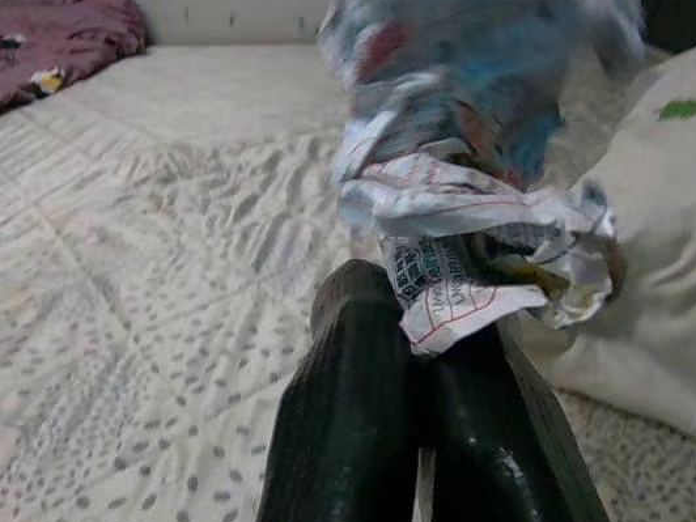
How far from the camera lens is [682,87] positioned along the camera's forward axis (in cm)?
37.8

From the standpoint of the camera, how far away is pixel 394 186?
0.076m

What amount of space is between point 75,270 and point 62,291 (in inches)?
1.26

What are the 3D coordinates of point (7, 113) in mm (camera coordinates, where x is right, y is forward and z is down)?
(-569, 885, -247)

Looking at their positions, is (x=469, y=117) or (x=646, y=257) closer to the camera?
(x=469, y=117)

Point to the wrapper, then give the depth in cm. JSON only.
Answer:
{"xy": [467, 182], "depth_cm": 7.5}

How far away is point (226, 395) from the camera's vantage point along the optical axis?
0.315 m

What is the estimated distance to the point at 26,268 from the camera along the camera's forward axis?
1.504 feet

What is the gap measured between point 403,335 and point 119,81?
3.759 feet

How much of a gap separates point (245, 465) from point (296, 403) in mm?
235

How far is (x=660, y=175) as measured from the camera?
11.10 inches

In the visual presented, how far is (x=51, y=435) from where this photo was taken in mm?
299

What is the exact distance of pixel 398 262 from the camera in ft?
0.242

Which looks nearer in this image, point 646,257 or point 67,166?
point 646,257

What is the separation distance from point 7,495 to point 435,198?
0.297 metres

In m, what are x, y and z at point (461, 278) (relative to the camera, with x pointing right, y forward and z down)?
(0.015, 0.070, 0.002)

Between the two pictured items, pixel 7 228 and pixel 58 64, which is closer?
pixel 7 228

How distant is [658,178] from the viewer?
0.281 meters
